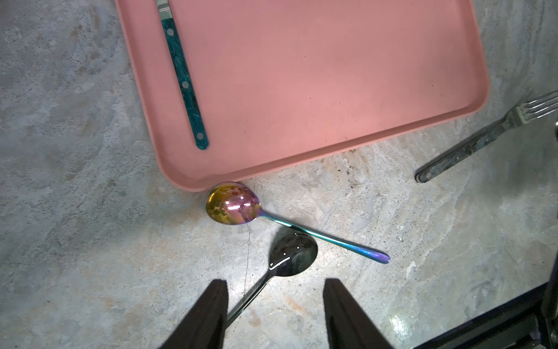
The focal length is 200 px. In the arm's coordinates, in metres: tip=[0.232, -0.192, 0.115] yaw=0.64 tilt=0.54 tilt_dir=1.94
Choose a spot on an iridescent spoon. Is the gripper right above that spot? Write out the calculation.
Iridescent spoon: at (233, 207)
Where the gripper would land: (259, 234)
Gap right in the picture ≈ -0.025 m
Gap up in the picture ≈ 0.029 m
Picture right, in the arm's axes = (cos(yaw), sin(yaw)) = (cos(0.64), sin(0.64)) = (0.802, 0.597)
Picture up, in the arm's axes = (-sin(yaw), cos(yaw)) = (-0.597, 0.802)
Move = gap right × picture right + gap up × picture up = -0.025 × (0.802, 0.597) + 0.029 × (-0.597, 0.802) = (-0.037, 0.008) m
Target = tip + move = (0.232, -0.192) + (-0.037, 0.008) = (0.195, -0.184) m
Distance to move = √((-0.037)² + 0.008²) = 0.038 m
Lined up (within 0.02 m)? 0.038 ≥ 0.02, so no
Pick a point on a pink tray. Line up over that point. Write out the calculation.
Pink tray: at (316, 78)
Where the gripper would land: (259, 234)
Gap right in the picture ≈ 0.063 m
Gap up in the picture ≈ 0.156 m
Picture right, in the arm's axes = (cos(yaw), sin(yaw)) = (cos(0.64), sin(0.64)) = (0.802, 0.597)
Picture up, in the arm's axes = (-sin(yaw), cos(yaw)) = (-0.597, 0.802)
Move = gap right × picture right + gap up × picture up = 0.063 × (0.802, 0.597) + 0.156 × (-0.597, 0.802) = (-0.043, 0.163) m
Target = tip + move = (0.232, -0.192) + (-0.043, 0.163) = (0.189, -0.029) m
Distance to move = √((-0.043)² + 0.163²) = 0.169 m
Lined up already (within 0.02 m)? 0.169 ≥ 0.02, so no
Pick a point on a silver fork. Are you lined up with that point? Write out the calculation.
Silver fork: at (456, 154)
Where the gripper would land: (259, 234)
Gap right in the picture ≈ 0.233 m
Gap up in the picture ≈ 0.081 m
Picture right, in the arm's axes = (cos(yaw), sin(yaw)) = (cos(0.64), sin(0.64)) = (0.802, 0.597)
Picture up, in the arm's axes = (-sin(yaw), cos(yaw)) = (-0.597, 0.802)
Move = gap right × picture right + gap up × picture up = 0.233 × (0.802, 0.597) + 0.081 × (-0.597, 0.802) = (0.139, 0.204) m
Target = tip + move = (0.232, -0.192) + (0.139, 0.204) = (0.371, 0.012) m
Distance to move = √(0.139² + 0.204²) = 0.247 m
Lined up (within 0.02 m)? 0.247 ≥ 0.02, so no
